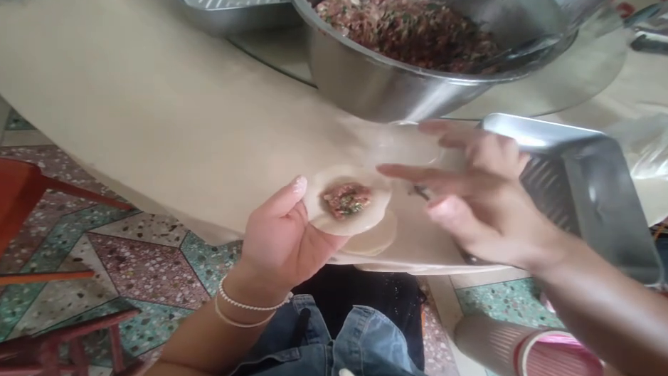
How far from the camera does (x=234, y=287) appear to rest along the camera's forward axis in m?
0.15

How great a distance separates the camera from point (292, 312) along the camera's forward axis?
0.30 m

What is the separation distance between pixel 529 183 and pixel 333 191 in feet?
1.02

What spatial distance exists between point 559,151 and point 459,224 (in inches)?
14.21

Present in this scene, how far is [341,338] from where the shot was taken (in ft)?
0.90

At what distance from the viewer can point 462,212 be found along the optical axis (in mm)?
133

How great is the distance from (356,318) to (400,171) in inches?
12.38

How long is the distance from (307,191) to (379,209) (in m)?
0.06

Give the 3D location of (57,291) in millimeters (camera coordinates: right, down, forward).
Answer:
(-1051, 515, 696)

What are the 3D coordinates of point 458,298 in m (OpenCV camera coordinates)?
(0.564, 0.664, 0.986)

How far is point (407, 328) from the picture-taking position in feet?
1.20

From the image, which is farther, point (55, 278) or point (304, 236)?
point (55, 278)

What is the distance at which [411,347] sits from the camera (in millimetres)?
349

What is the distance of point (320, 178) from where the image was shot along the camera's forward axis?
0.637 ft

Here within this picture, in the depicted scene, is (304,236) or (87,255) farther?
(87,255)

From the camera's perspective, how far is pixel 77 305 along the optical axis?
693 millimetres

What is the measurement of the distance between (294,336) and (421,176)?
12.42 inches

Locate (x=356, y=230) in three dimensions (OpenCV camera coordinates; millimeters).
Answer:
(18, 47, 185)

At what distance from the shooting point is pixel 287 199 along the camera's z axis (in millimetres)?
161

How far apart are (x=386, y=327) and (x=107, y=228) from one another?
3.801 ft
